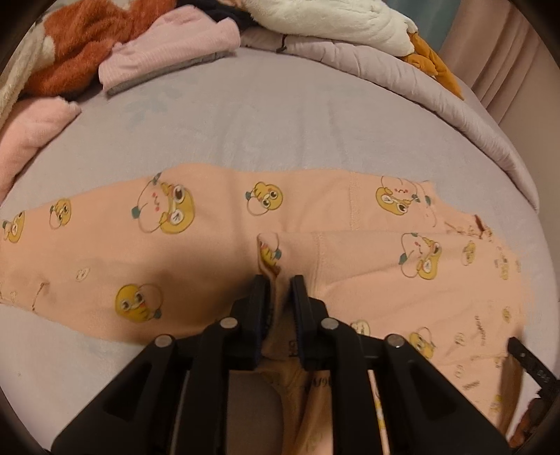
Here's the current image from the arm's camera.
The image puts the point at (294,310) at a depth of 3.7 inches.
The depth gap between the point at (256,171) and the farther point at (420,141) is 4.0 inches.
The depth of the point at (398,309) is 4.6 inches.
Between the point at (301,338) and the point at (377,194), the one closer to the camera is the point at (301,338).
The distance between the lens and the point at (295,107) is 8.7 inches.
